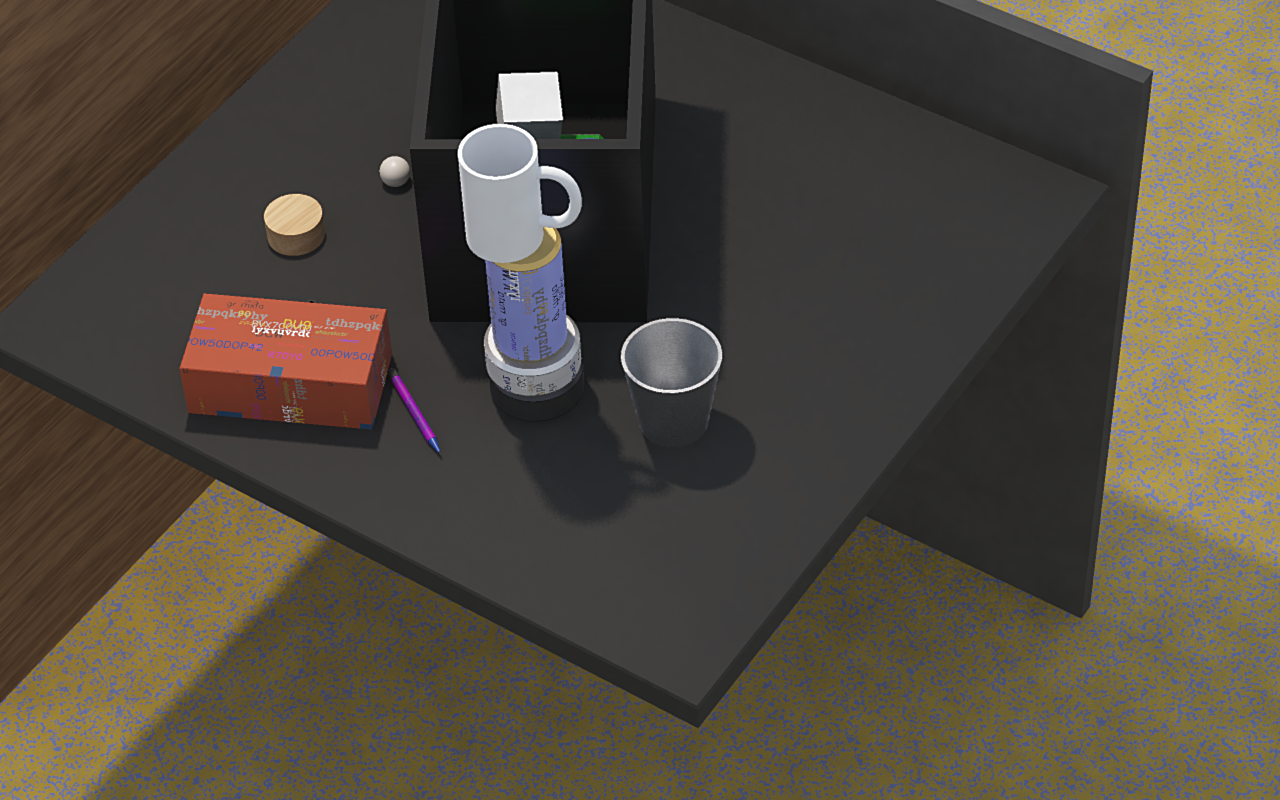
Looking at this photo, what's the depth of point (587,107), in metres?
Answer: 3.18m.
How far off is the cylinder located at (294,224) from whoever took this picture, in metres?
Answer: 3.05m.
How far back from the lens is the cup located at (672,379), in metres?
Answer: 2.91m.
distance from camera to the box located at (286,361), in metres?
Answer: 2.89m.
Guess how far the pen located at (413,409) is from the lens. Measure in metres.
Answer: 2.91m.
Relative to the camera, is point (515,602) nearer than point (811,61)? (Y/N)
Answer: Y.
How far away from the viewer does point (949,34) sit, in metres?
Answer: 3.11m.
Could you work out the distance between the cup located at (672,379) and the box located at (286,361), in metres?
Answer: 0.34m.
